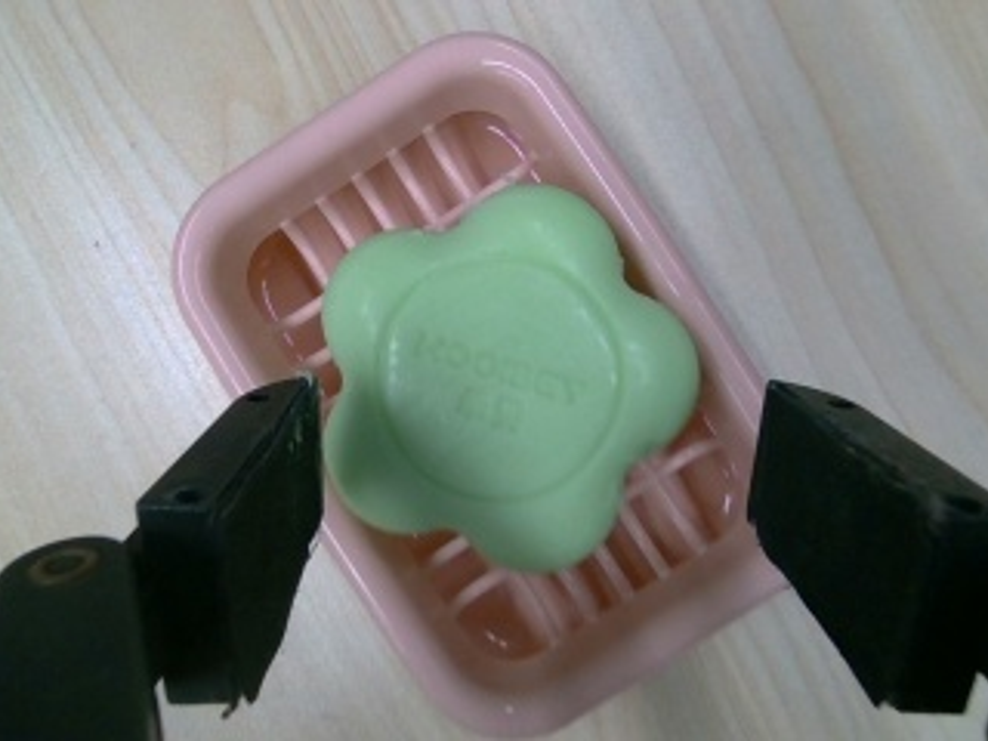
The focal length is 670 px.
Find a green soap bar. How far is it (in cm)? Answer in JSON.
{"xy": [520, 368], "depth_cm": 10.9}
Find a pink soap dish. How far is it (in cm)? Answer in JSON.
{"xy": [520, 643], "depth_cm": 13.4}
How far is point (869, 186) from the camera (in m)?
0.151
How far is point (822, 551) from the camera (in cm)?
8.1
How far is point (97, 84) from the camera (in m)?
0.159
